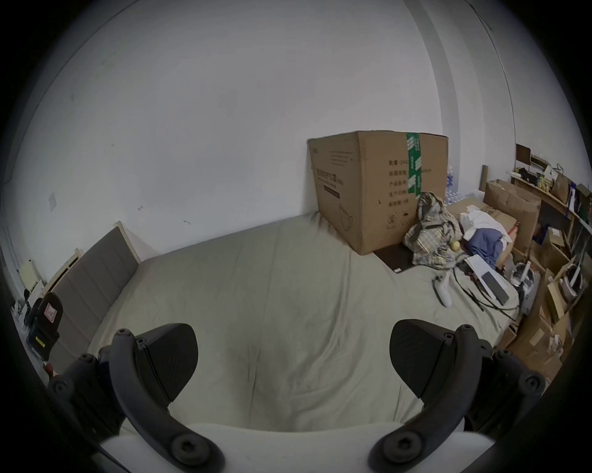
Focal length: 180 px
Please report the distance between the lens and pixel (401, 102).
94.1 cm
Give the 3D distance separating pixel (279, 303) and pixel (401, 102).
161.1 cm
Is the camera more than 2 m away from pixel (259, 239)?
Nope
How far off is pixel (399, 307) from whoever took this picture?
45.6 cm
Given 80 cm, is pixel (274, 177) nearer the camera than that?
Nope
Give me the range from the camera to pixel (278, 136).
96.0 cm
